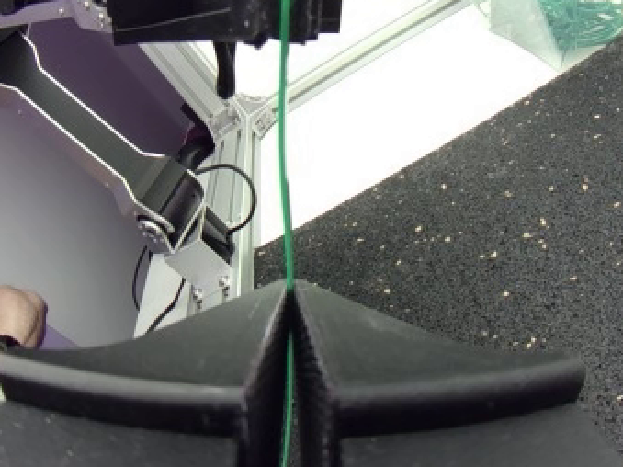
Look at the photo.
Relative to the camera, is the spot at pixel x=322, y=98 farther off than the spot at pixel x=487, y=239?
yep
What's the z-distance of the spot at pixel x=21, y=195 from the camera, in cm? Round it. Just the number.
141
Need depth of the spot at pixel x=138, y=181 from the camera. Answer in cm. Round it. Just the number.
40
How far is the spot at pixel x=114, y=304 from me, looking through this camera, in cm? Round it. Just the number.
166
